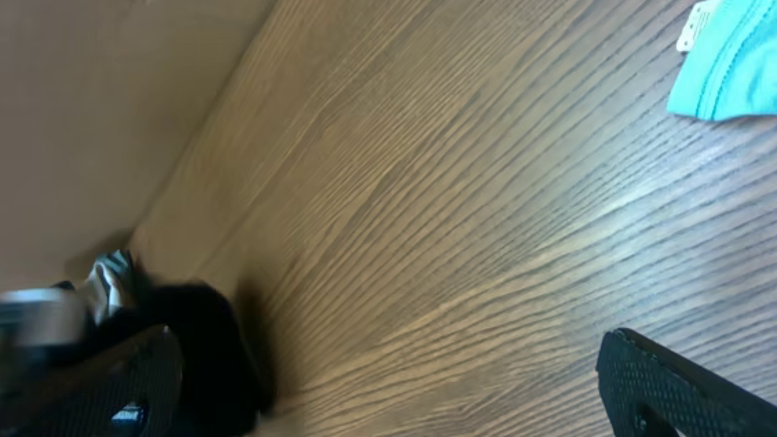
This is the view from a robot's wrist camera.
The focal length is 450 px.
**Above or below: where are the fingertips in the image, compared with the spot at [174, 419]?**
Above

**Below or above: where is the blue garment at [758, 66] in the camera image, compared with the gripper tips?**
Above

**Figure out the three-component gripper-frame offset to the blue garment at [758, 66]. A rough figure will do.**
Right by 7 inches, up by 1 inch, forward by 5 inches

